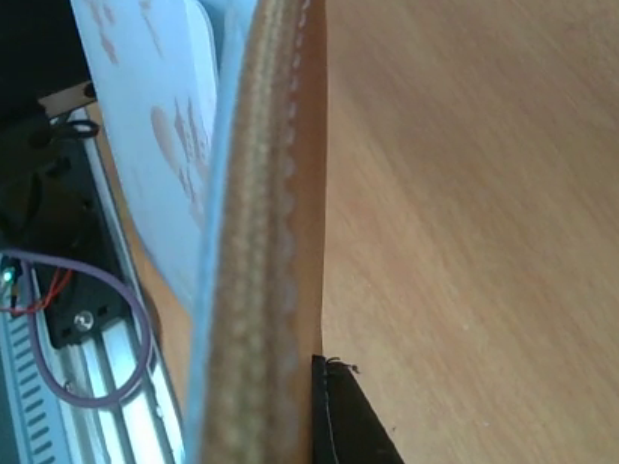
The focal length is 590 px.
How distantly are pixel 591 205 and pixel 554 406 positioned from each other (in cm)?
12.3

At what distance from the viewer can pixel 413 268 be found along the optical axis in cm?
39.7

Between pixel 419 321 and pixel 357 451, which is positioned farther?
pixel 419 321

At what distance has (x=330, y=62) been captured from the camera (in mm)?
469

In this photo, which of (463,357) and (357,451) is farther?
(463,357)

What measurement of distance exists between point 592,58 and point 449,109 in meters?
0.10

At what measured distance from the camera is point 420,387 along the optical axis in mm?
374

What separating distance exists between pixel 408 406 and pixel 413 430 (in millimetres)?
14

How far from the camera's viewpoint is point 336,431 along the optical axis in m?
0.07

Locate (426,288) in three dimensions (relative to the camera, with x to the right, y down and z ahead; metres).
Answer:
(0.076, 0.036, 0.391)

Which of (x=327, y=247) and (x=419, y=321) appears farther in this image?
(x=327, y=247)

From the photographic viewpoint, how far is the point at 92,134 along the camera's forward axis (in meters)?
0.52

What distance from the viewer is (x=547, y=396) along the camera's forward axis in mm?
350

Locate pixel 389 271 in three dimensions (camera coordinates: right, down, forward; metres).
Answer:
(0.053, 0.026, 0.403)

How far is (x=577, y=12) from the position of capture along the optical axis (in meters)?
0.41

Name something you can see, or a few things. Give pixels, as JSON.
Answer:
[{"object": "pocketed credit card", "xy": [140, 112]}]

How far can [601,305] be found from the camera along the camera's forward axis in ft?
1.16

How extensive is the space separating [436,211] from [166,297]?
0.690 feet
